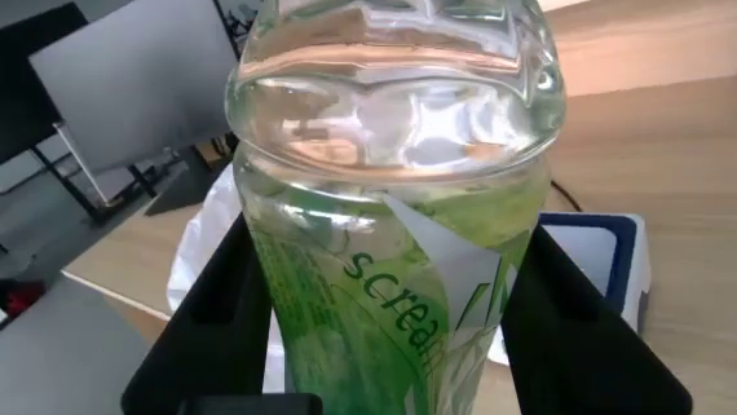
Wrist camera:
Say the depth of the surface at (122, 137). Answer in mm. 1020
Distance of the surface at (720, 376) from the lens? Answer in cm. 28.0
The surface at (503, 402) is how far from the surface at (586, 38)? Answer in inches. 19.4
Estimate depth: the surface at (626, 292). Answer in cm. 27.0
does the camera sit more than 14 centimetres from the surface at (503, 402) Yes.
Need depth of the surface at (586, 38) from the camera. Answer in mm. 575
